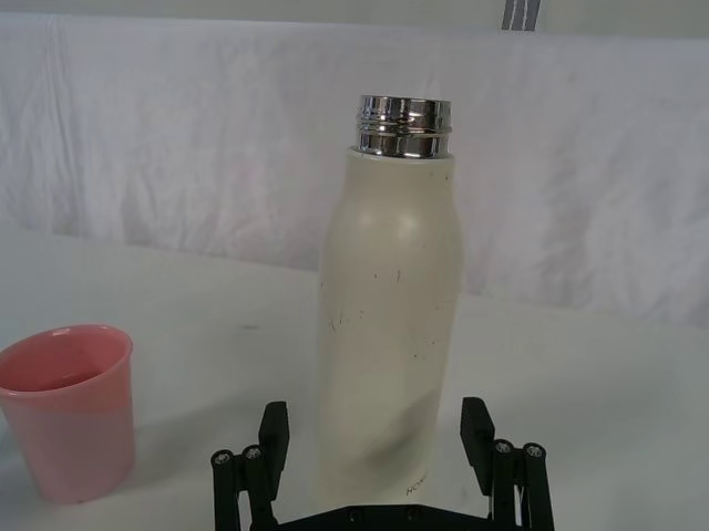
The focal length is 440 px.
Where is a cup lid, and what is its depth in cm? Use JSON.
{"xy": [69, 407], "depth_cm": 21.6}
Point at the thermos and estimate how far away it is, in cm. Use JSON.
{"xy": [388, 303], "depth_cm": 18.5}
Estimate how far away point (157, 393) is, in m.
0.34
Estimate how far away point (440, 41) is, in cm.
51.7
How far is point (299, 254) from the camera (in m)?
0.65
